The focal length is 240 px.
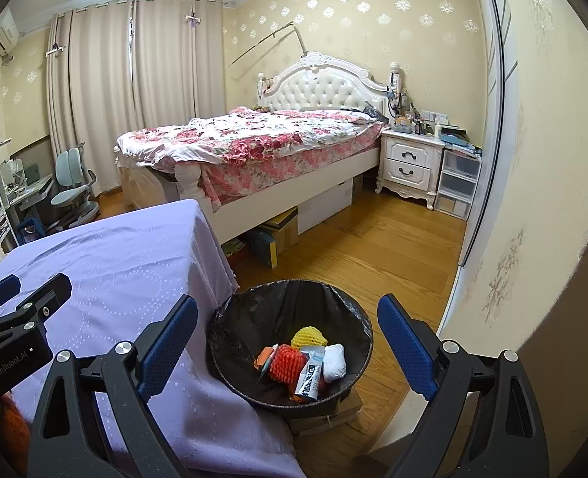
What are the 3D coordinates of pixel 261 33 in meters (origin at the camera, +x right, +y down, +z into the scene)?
(-0.416, -2.747, 2.356)

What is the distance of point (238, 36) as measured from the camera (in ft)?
8.494

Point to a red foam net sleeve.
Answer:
(285, 362)

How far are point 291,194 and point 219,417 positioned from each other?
1.101 meters

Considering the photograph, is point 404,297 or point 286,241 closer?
point 404,297

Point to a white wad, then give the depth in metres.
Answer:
(334,362), 0.357 metres

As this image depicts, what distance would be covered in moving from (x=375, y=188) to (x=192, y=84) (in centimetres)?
265.8

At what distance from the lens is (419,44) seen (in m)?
1.415

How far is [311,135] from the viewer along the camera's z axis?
3.804ft

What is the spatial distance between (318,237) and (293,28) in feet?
8.476

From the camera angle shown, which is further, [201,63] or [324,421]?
[201,63]

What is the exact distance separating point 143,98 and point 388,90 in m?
2.717

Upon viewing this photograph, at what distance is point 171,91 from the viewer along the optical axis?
2.361 metres

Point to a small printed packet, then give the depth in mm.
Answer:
(309,383), 323 mm

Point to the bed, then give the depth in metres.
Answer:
(256,144), 0.921 metres

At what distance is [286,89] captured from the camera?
8.177ft

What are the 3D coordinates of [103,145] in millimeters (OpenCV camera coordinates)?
(-2202, -1074, 1992)

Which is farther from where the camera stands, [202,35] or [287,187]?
[202,35]

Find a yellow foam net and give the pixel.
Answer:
[309, 336]

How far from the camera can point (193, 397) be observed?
17.1 cm

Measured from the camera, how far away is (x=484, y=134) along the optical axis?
1.422 m

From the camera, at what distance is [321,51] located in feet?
6.742

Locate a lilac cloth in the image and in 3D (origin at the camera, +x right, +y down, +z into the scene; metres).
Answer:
[130, 262], at (-0.267, 0.040, 0.329)
